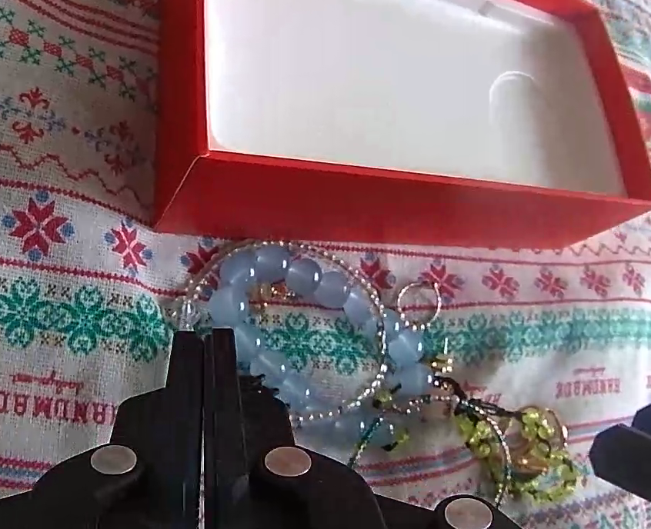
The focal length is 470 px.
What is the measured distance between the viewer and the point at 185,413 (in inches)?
3.64

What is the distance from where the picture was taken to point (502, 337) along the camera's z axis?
6.94 inches

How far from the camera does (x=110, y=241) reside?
12.6 cm

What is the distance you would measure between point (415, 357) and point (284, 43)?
0.10m

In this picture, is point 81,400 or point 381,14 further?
point 381,14

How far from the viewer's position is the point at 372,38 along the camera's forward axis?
0.15 meters

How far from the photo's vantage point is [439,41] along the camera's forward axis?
0.526 ft

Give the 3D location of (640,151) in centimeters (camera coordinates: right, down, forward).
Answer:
(11.3, -3.5, 17.3)

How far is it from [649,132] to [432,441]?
20.6cm

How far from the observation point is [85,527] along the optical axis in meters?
0.06

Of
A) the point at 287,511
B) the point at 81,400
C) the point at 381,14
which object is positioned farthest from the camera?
the point at 381,14

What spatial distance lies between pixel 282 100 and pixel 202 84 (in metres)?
0.03

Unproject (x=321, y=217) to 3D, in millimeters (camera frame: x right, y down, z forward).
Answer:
(-1, -12, 141)

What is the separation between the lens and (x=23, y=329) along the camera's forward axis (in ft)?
0.37

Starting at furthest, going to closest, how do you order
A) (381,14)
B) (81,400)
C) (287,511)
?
(381,14) > (81,400) > (287,511)

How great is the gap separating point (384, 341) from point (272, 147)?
2.61 inches

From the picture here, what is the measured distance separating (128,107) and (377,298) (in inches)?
3.49

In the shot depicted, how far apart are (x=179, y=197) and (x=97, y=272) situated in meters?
0.03

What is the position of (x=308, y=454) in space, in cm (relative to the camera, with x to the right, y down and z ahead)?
(-0.2, 2.9, 8.3)

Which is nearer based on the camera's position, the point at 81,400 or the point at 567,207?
the point at 81,400

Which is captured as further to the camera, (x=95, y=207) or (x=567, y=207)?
(x=567, y=207)

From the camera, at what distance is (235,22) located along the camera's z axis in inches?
5.16

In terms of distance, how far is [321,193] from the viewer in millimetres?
123
